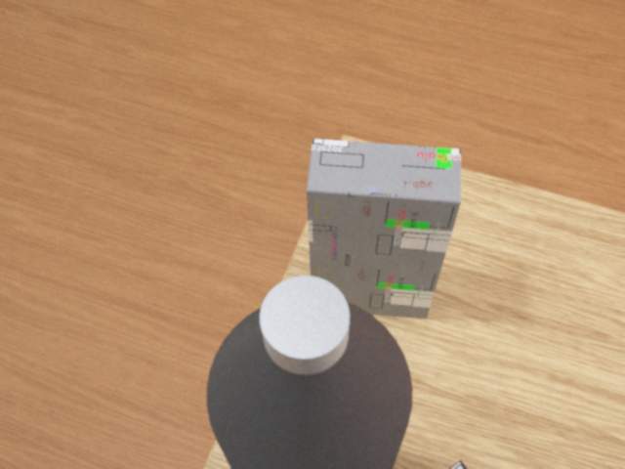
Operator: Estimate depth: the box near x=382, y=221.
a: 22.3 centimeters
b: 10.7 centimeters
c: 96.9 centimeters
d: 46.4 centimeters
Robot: d
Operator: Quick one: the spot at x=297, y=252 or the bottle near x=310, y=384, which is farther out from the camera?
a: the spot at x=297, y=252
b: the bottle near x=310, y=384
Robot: a
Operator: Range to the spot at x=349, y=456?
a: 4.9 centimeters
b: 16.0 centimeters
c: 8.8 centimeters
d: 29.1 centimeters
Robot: d
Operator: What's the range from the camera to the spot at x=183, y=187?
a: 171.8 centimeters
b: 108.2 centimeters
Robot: a
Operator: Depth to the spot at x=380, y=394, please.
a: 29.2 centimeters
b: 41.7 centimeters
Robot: a
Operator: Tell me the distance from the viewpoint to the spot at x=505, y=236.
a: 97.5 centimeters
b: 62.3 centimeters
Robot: b
